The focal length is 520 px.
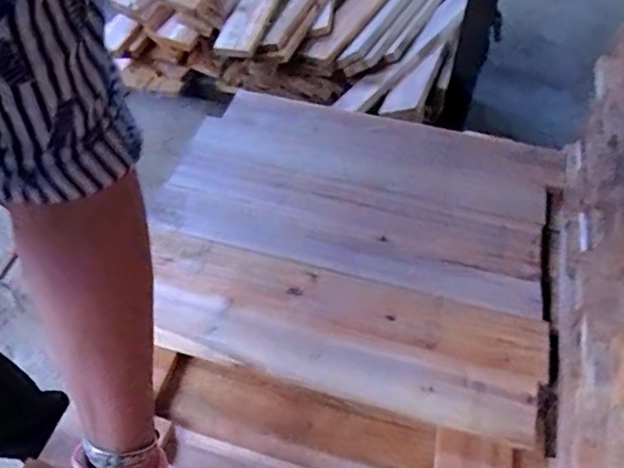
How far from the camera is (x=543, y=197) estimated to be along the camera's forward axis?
0.762 m

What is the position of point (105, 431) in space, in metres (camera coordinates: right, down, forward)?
(-0.150, 0.144, 0.375)

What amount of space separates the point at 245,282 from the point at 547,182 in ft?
1.561

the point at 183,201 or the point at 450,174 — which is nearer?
the point at 183,201

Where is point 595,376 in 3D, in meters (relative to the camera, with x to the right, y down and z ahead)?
(0.262, 0.132, 0.476)

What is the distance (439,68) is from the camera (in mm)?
1019

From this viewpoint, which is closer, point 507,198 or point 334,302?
point 334,302

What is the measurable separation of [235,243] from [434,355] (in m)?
0.284

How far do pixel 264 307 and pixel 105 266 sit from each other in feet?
0.848

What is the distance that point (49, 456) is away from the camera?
0.540 meters

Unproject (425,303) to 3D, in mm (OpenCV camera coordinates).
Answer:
(137, 85, 626)

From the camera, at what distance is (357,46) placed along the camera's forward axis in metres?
1.088

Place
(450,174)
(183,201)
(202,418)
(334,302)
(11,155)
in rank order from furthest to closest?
(450,174) → (183,201) → (334,302) → (202,418) → (11,155)

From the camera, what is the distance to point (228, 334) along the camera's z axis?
1.931 ft

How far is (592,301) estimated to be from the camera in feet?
1.847

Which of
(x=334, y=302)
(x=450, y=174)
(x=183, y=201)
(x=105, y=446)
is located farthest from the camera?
(x=450, y=174)

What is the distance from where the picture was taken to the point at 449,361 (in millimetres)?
575

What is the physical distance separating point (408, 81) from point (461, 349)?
2.192 ft

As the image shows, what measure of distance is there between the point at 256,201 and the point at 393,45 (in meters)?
0.500

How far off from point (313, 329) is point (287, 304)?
1.77 inches

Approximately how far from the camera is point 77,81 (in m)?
0.281

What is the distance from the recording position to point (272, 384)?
58.5cm

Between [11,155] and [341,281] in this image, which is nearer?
[11,155]
